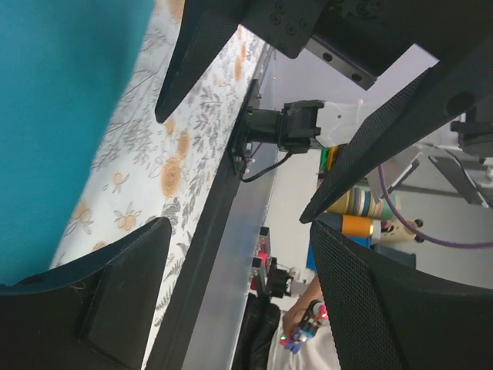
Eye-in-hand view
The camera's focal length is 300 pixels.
[request] State the lateral offset of the teal cloth at pixel (71, 52) with respect to the gripper tips.
1. right: 0.096 m 2. left: 0.096 m
[reply] 2. left: 0.096 m
[request] What is the depth value of the teal cloth at pixel (71, 52)?
1. 0.373 m 2. 0.171 m
[reply] 2. 0.171 m
